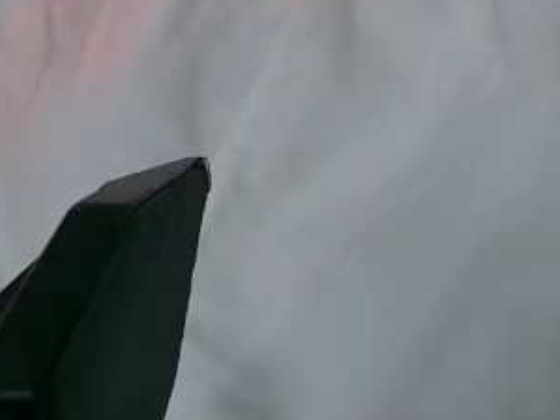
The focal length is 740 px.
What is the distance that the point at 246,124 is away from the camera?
0.223 metres

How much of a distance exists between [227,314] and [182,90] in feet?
0.261

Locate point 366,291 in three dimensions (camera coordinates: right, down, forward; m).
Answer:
(0.022, 0.021, 0.188)

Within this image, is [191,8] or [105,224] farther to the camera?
[191,8]

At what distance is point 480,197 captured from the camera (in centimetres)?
19.1

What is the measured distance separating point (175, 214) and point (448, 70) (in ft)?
0.462

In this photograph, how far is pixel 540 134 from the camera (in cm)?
19.5

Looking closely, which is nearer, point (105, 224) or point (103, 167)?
point (105, 224)

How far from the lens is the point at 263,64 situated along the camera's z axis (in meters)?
0.234

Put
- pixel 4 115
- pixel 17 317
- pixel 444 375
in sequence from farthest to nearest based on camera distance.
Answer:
pixel 4 115
pixel 444 375
pixel 17 317

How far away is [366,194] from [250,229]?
0.033 metres

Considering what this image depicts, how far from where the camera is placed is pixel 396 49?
0.223 metres

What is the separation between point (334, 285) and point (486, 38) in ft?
0.295

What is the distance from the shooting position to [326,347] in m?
0.183

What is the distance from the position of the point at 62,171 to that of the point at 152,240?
0.158 m

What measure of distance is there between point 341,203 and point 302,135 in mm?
27

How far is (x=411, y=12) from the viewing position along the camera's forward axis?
229 mm

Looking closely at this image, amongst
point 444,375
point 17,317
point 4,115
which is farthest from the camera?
point 4,115

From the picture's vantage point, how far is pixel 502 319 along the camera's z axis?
0.572ft

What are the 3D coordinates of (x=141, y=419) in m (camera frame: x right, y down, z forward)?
(-0.014, 0.022, 0.082)

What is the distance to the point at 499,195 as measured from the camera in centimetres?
19.0

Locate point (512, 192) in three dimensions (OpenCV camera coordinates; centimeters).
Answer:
(6.1, -0.5, 18.9)

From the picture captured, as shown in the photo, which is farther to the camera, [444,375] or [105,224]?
[444,375]
